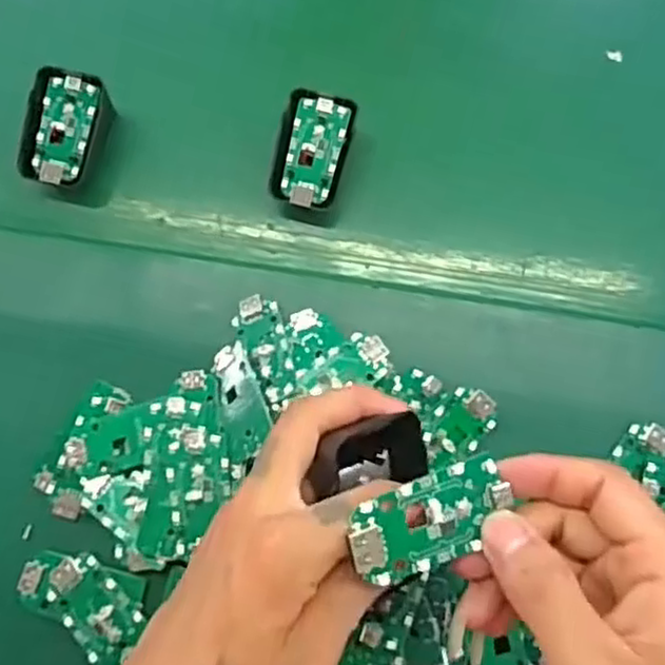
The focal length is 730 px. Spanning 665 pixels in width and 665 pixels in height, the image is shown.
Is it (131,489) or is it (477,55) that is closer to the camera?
(131,489)

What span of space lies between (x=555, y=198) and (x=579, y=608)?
1.899ft

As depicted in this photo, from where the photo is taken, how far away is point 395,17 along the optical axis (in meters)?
0.706

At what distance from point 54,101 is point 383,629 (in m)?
0.352

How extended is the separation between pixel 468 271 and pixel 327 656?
24.1 centimetres

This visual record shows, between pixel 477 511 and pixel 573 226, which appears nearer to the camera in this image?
pixel 477 511

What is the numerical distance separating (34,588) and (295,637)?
0.669 ft

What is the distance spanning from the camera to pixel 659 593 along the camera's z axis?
0.244 m

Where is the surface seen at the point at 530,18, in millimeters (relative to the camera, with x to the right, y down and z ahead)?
(200, -317, 687)

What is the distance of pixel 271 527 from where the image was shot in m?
0.261

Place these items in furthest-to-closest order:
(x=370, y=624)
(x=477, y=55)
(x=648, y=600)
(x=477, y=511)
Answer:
(x=477, y=55), (x=370, y=624), (x=477, y=511), (x=648, y=600)

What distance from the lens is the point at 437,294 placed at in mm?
431

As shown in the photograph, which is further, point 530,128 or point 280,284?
point 530,128

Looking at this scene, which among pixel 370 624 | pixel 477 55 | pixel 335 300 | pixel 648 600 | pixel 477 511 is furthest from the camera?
pixel 477 55

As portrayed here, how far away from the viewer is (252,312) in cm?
42.2

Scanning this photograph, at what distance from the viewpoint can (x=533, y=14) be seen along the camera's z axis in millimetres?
682

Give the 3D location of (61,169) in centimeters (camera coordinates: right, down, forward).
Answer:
(-16.3, -10.1, 44.1)

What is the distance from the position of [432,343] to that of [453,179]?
0.388 metres

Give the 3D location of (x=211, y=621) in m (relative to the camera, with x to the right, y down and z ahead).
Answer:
(-0.039, 0.094, 0.259)

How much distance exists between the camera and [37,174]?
1.461ft

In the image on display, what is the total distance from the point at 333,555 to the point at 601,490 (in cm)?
9.8

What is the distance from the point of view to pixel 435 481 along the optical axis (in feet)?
0.886

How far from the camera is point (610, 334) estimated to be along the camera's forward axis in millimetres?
406
